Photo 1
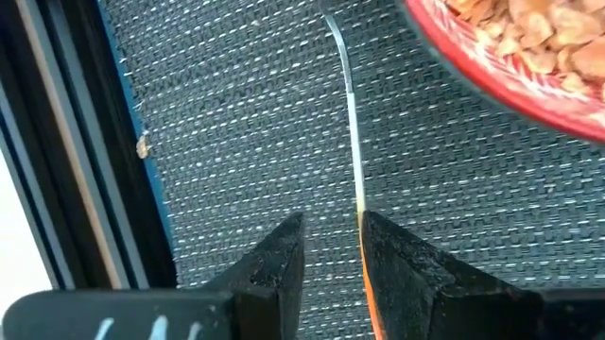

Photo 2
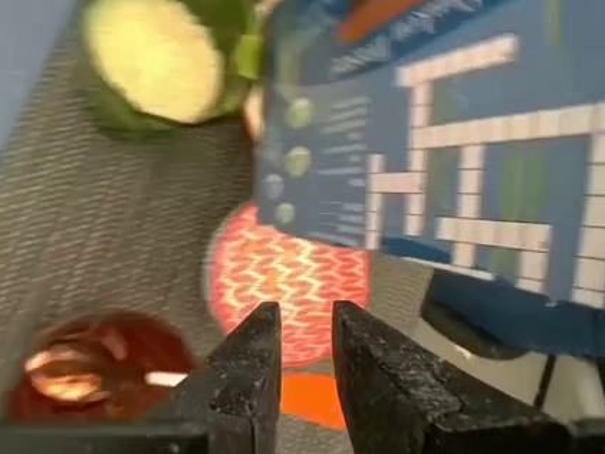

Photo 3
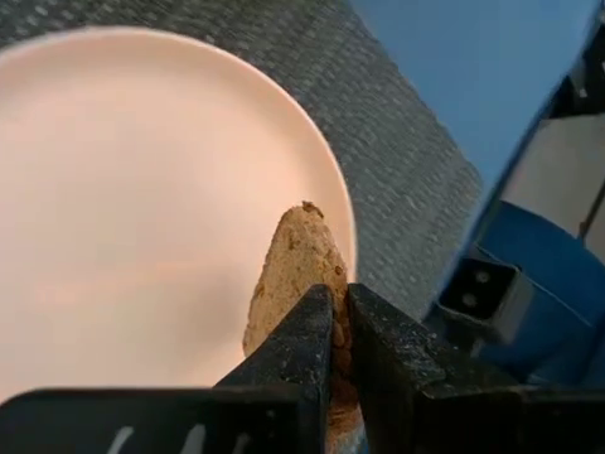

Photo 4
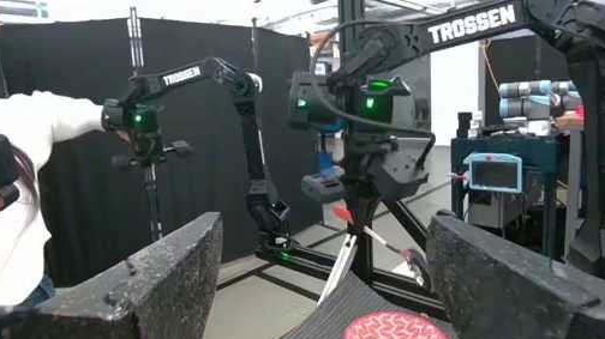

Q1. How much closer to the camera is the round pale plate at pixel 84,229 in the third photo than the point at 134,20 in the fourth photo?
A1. 203.1 cm

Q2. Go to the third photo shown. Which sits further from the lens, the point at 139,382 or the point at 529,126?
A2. the point at 529,126

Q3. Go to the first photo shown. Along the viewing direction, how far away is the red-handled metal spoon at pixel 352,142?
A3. 12.6 cm

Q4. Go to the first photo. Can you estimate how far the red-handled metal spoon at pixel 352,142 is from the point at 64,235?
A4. 16.2 cm

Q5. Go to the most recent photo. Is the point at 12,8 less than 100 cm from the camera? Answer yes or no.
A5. no

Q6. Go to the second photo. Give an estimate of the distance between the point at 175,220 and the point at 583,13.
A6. 26.4 cm

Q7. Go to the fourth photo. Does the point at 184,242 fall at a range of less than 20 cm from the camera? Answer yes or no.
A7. yes

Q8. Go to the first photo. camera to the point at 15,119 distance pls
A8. 15.2 cm

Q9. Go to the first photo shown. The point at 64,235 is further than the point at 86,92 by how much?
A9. 2.2 cm

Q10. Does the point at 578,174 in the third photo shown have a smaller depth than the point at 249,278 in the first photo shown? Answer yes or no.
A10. no

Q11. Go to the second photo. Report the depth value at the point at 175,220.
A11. 31.6 cm

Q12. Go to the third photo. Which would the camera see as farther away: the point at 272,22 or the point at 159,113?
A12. the point at 272,22

